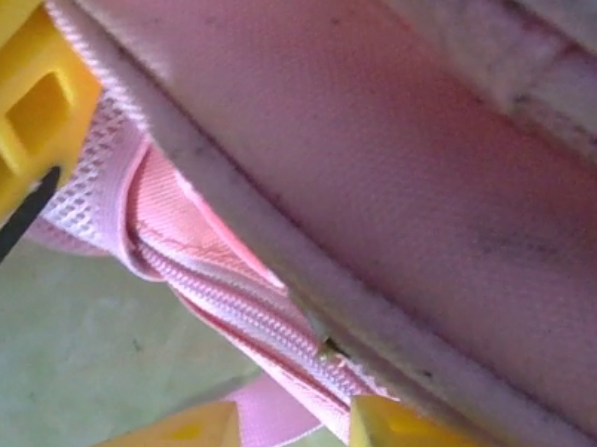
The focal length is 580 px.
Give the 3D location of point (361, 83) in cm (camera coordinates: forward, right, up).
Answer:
(7.2, 0.8, 1.8)

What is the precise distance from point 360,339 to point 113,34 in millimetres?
51

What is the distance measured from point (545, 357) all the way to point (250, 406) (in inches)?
5.63

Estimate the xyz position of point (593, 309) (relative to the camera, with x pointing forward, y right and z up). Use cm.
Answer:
(6.2, 3.1, -0.9)

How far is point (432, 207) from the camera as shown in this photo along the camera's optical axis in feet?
0.222

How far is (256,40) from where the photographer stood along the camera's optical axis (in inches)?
2.94

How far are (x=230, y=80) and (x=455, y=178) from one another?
0.031m

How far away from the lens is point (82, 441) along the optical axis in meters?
0.216

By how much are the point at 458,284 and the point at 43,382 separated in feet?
0.677

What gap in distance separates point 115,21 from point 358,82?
0.034 meters

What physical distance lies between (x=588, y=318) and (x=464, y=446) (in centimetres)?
2.3

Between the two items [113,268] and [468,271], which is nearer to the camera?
[468,271]

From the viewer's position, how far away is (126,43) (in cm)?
7.6

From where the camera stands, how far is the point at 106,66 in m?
0.077

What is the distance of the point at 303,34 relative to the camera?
0.074 meters

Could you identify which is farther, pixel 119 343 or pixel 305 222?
pixel 119 343

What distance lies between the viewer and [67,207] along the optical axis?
0.396 ft

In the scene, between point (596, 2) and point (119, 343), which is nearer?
point (596, 2)

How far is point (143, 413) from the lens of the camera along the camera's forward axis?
0.209 m

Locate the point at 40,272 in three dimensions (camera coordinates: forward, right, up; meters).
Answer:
(0.233, -0.105, -0.020)

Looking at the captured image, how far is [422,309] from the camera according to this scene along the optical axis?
0.219ft
